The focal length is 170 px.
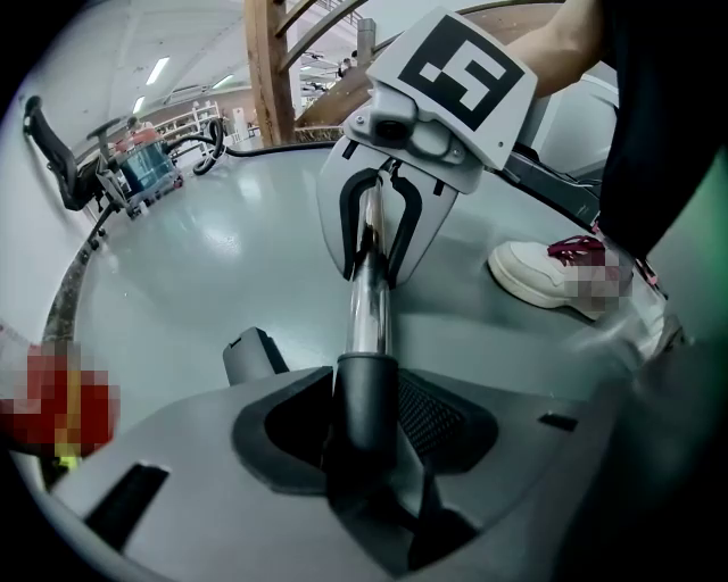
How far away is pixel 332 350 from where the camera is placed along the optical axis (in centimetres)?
15.7

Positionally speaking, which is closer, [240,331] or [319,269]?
[240,331]

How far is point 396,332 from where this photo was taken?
0.17 m

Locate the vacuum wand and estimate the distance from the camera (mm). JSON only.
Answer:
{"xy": [369, 305], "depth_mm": 120}

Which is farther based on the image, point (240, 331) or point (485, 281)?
point (485, 281)

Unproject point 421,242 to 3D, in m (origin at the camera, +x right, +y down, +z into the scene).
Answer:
(0.044, -0.035, 0.126)

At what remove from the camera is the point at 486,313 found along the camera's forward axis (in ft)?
0.61

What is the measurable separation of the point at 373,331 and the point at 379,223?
0.11m

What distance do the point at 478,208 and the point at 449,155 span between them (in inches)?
14.56

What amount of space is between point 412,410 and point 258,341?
0.13 metres

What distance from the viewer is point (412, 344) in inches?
6.39

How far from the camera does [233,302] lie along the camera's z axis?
0.18 metres

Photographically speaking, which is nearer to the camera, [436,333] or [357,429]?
[357,429]

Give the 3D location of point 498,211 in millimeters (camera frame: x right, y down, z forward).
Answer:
(356, -203, 362)

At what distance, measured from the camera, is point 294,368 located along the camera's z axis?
145 mm

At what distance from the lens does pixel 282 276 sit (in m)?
0.21

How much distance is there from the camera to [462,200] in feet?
1.24

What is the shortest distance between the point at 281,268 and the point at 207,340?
129mm
